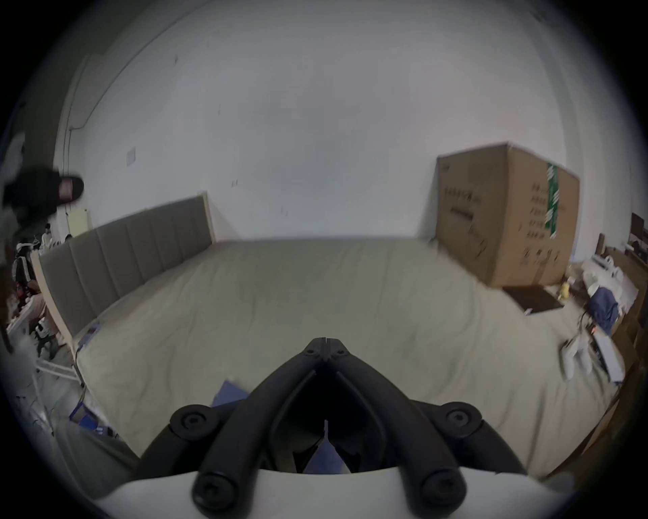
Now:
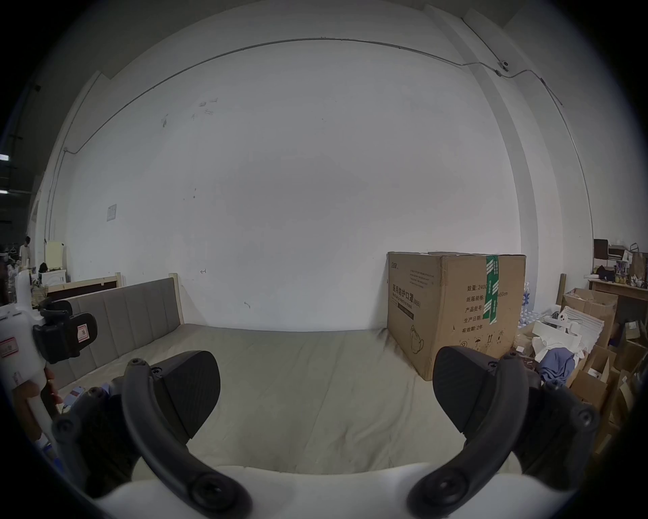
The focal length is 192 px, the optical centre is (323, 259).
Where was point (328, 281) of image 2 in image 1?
[374, 182]
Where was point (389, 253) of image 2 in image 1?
[439, 158]
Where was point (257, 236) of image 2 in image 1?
[293, 137]
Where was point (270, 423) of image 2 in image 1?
[320, 324]
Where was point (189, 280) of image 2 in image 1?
[219, 196]
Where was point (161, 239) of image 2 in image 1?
[186, 161]
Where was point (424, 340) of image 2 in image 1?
[487, 239]
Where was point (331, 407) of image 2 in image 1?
[392, 306]
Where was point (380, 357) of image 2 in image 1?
[435, 262]
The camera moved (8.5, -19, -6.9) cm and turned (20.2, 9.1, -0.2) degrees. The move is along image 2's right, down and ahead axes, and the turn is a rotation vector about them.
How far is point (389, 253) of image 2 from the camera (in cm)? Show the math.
Same point in image 1: (439, 158)
Lens distortion: too large to triangulate
Depth ≈ 115.1 cm
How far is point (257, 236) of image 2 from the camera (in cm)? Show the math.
Same point in image 1: (293, 137)
Lens distortion: too large to triangulate
Depth ≈ 116.6 cm
